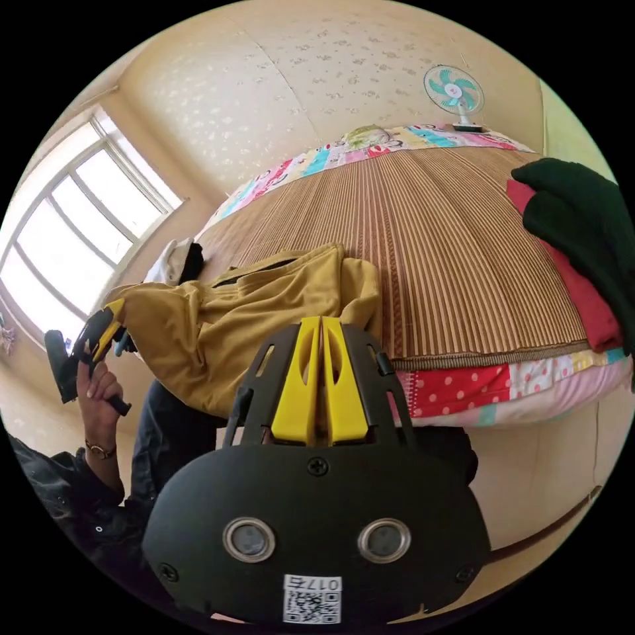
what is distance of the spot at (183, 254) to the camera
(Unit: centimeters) 67.5cm
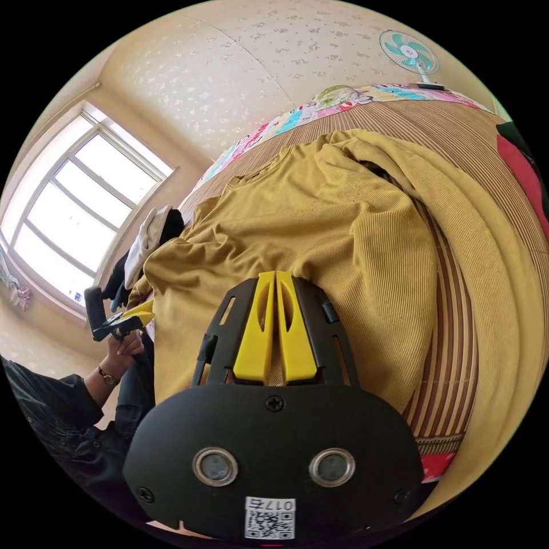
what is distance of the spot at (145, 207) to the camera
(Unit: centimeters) 145.2cm
